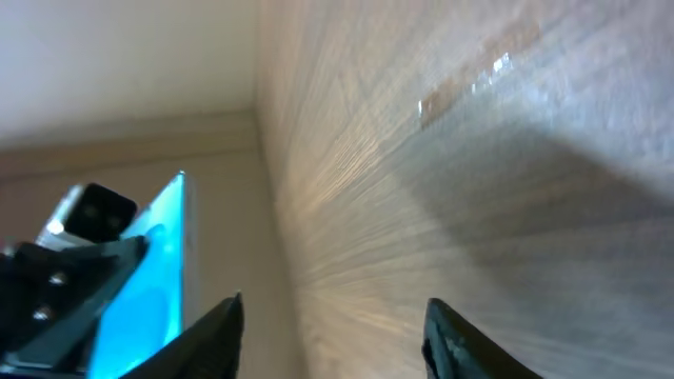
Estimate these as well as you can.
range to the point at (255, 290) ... 31.3 inches.
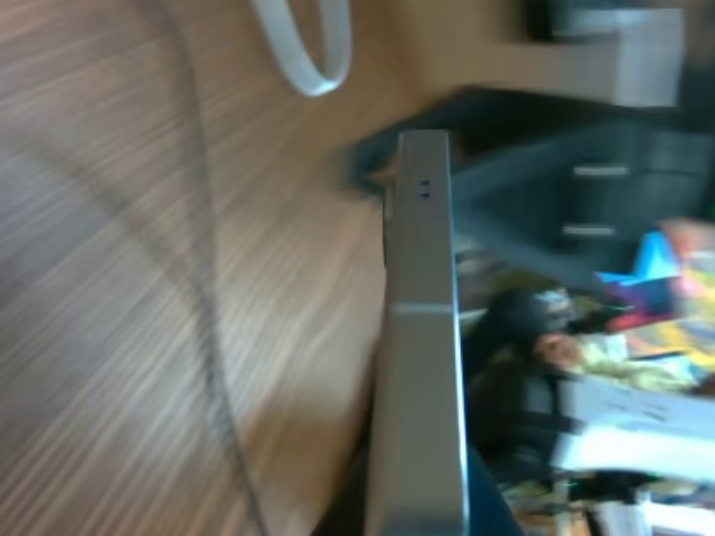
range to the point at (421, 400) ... 2.9 inches.
